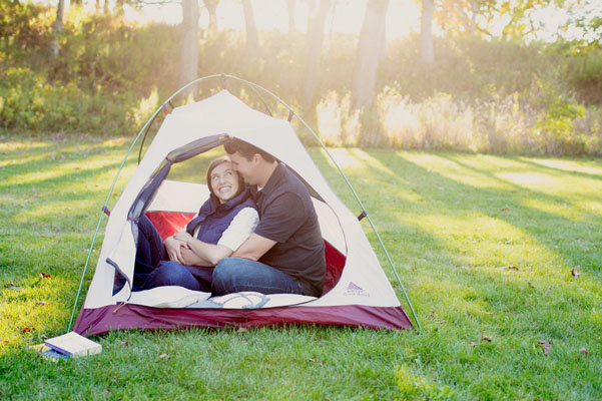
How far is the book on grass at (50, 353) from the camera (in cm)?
281.1
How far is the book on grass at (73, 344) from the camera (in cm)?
284.4
